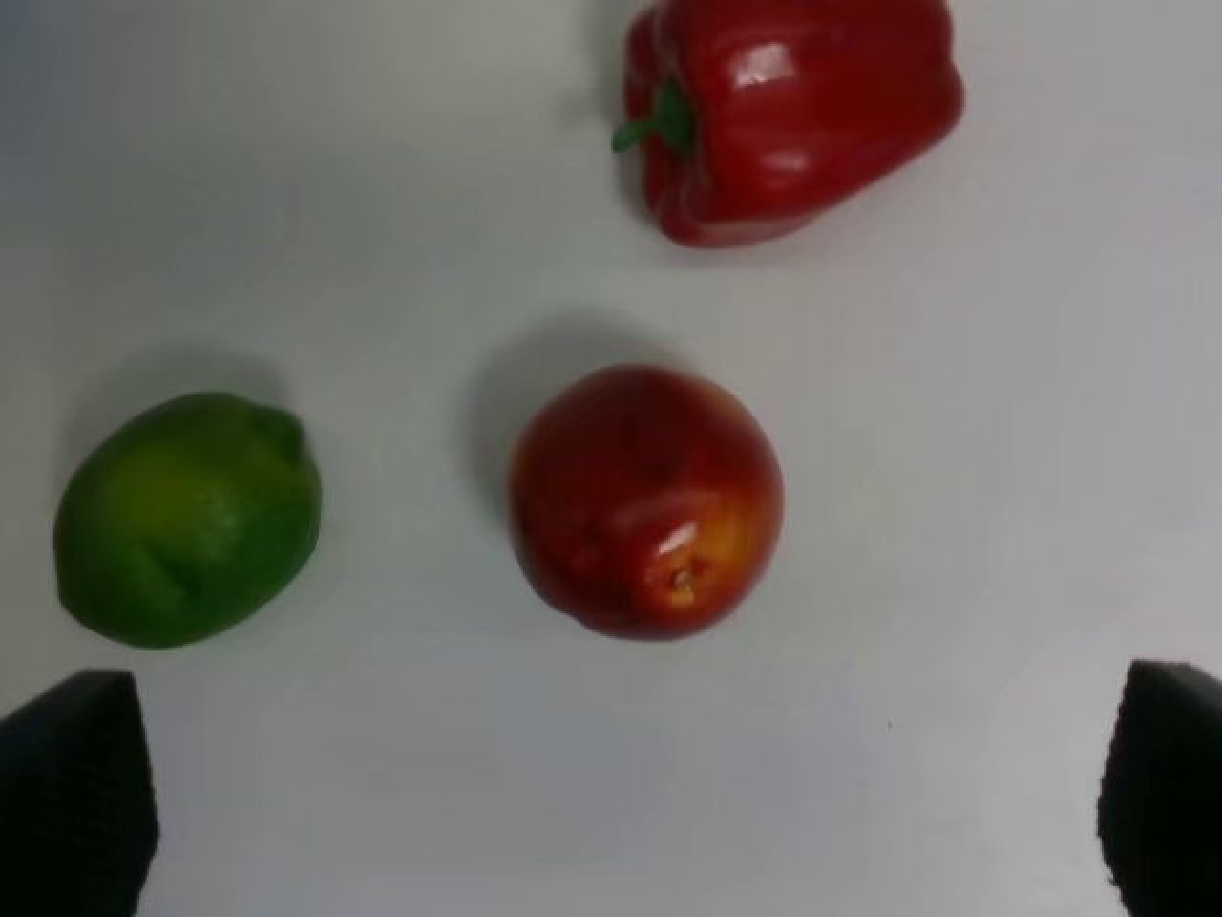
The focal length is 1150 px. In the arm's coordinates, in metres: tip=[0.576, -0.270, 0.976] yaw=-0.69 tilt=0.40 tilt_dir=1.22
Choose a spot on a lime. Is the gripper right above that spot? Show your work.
Lime: pixel (193, 511)
Going straight down, the gripper lands at: (716, 574)
Gap right in the picture ≈ -0.138 m
Gap up in the picture ≈ 0.015 m
Picture right, in the arm's axes = (cos(yaw), sin(yaw)) = (cos(-0.69), sin(-0.69)) = (0.771, -0.637)
Picture up, in the arm's axes = (-sin(yaw), cos(yaw)) = (0.637, 0.771)
Move = gap right × picture right + gap up × picture up = -0.138 × (0.771, -0.637) + 0.015 × (0.637, 0.771) = (-0.097, 0.099) m
New position = tip + move = (0.576, -0.270) + (-0.097, 0.099) = (0.479, -0.171) m
Distance to move = √((-0.097)² + 0.099²) = 0.139 m
Lined up (within 0.02 m)? 0.139 ≥ 0.02, so no
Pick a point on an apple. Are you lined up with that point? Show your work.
Apple: pixel (646, 476)
Going straight down, the gripper lands at: (716, 574)
Gap right in the picture ≈ -0.017 m
Gap up in the picture ≈ 0.025 m
Picture right, in the arm's axes = (cos(yaw), sin(yaw)) = (cos(-0.69), sin(-0.69)) = (0.771, -0.637)
Picture up, in the arm's axes = (-sin(yaw), cos(yaw)) = (0.637, 0.771)
Move = gap right × picture right + gap up × picture up = -0.017 × (0.771, -0.637) + 0.025 × (0.637, 0.771) = (0.003, 0.030) m
New position = tip + move = (0.576, -0.270) + (0.003, 0.030) = (0.579, -0.240) m
Distance to move = √(0.003² + 0.030²) = 0.030 m
Lined up (within 0.02 m)? 0.030 ≥ 0.02, so no
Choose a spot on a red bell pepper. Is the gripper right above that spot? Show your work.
Red bell pepper: pixel (770, 106)
Going straight down, the gripper lands at: (716, 574)
Gap right in the picture ≈ 0.014 m
Gap up in the picture ≈ 0.115 m
Picture right, in the arm's axes = (cos(yaw), sin(yaw)) = (cos(-0.69), sin(-0.69)) = (0.771, -0.637)
Picture up, in the arm's axes = (-sin(yaw), cos(yaw)) = (0.637, 0.771)
Move = gap right × picture right + gap up × picture up = 0.014 × (0.771, -0.637) + 0.115 × (0.637, 0.771) = (0.084, 0.080) m
New position = tip + move = (0.576, -0.270) + (0.084, 0.080) = (0.660, -0.190) m
Distance to move = √(0.084² + 0.080²) = 0.116 m
Lined up (within 0.02 m)? 0.116 ≥ 0.02, so no
